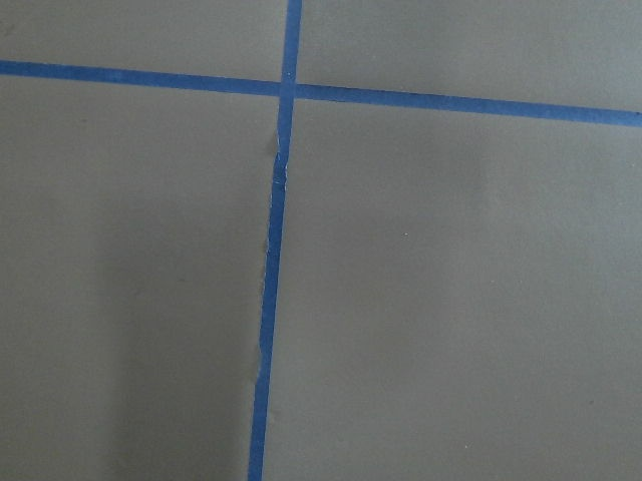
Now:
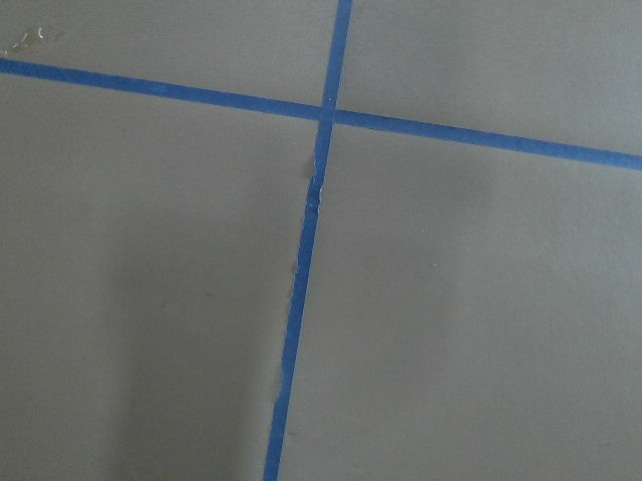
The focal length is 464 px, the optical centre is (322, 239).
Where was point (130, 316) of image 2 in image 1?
[105, 306]
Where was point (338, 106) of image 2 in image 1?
[298, 80]
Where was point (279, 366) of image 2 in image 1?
[257, 346]
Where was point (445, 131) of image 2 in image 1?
[409, 98]
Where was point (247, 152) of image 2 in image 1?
[209, 134]
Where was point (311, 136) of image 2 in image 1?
[272, 113]
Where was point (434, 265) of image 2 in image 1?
[406, 234]
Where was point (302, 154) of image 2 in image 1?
[265, 132]
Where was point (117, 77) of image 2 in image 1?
[73, 67]
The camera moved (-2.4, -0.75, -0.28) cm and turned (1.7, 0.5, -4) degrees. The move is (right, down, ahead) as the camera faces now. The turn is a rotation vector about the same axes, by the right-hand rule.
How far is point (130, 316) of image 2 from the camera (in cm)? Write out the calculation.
Match in image 1: (105, 306)
Lens distortion: small
Corrected for the turn = (105, 306) rotated by (-1.7, -0.5, 4) degrees = (94, 305)
Disparity in x = 94 - 130 = -36 px
Pixels from centre = 94 - 322 = -228 px
Depth = (focal length * move right - pixels from centre * move ahead) / disparity = (464 * (-2.4) - (-228) * (-0.28)) / (-36) = (-1113.6 - 63.84) / (-36) = -1177.44 / (-36) = 32.7 cm
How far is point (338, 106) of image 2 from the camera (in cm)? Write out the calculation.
Match in image 1: (298, 80)
Lens distortion: small
Corrected for the turn = (298, 80) rotated by (-1.7, -0.5, 4) degrees = (305, 94)
Disparity in x = 305 - 338 = -33 px
Pixels from centre = 305 - 322 = -17 px
Depth = (focal length * move right - pixels from centre * move ahead) / disparity = (464 * (-2.4) - (-17) * (-0.28)) / (-33) = (-1113.6 - 4.76) / (-33) = -1118.36 / (-33) = 33.9 cm
